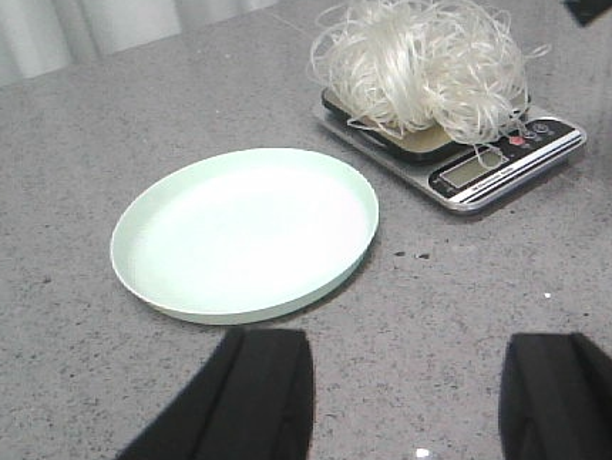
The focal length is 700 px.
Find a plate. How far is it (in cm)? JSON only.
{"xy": [249, 232], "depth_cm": 50.3}
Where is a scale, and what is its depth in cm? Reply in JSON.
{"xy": [443, 168], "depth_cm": 52.7}
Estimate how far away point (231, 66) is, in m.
0.737
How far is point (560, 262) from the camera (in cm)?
47.1
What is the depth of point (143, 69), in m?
0.739
